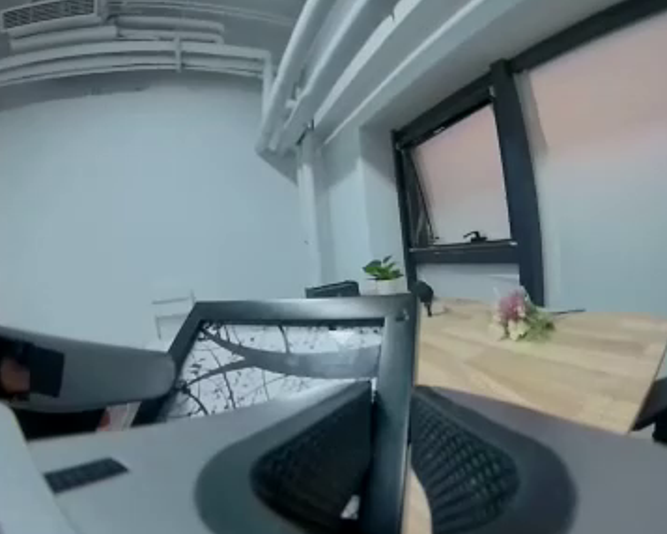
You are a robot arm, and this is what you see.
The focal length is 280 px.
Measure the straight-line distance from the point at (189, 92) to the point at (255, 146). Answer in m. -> 0.800 m.
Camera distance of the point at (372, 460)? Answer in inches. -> 4.0 in.
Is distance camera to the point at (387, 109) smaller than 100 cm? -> No.
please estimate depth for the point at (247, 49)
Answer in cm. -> 201.4 cm.
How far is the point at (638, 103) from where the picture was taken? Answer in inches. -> 20.3 in.
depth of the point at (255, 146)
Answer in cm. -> 246.0 cm.
